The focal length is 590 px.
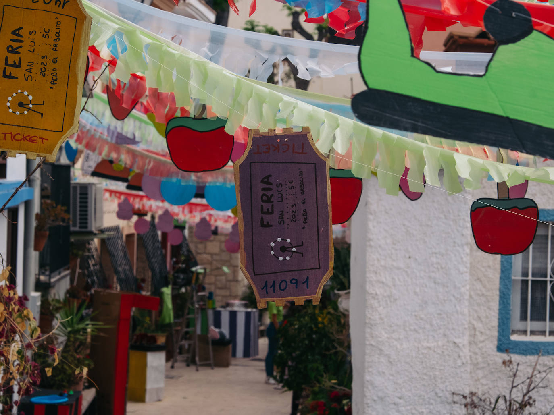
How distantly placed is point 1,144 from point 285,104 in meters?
1.03

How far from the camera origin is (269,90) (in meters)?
2.36

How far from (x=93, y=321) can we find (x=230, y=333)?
5.87 m

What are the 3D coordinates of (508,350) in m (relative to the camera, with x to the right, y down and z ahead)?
(2.00, 1.24, 5.10)

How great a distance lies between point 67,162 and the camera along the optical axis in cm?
830

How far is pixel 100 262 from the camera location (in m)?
9.73

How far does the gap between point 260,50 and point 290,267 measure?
1096 mm

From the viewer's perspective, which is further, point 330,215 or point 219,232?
point 219,232

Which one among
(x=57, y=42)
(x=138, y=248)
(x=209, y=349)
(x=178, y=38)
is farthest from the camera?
(x=138, y=248)

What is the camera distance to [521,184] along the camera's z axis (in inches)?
130

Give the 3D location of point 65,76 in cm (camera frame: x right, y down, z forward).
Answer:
(-73, -45, 204)

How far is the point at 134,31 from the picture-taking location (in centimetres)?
231

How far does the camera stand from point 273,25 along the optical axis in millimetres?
16531

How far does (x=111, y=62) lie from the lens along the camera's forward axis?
243 centimetres

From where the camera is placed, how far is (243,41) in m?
2.72

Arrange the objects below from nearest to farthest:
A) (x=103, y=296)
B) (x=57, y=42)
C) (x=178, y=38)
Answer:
(x=57, y=42)
(x=178, y=38)
(x=103, y=296)

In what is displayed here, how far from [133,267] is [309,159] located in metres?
12.5

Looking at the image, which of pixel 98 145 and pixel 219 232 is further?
pixel 219 232

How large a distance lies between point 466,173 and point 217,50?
129cm

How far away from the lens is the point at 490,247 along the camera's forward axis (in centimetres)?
301

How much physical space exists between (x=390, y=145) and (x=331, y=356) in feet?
17.3

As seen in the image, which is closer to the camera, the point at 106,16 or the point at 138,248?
the point at 106,16

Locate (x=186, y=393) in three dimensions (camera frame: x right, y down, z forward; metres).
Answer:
(-1.47, 3.03, 9.55)
